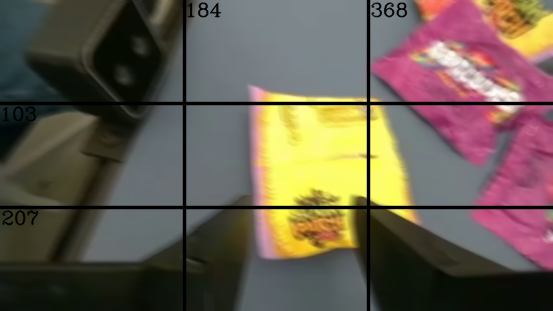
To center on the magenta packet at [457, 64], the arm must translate right.
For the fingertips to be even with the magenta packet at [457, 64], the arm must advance 3 inches.
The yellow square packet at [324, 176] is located 1 inch from the end effector's fingertips.
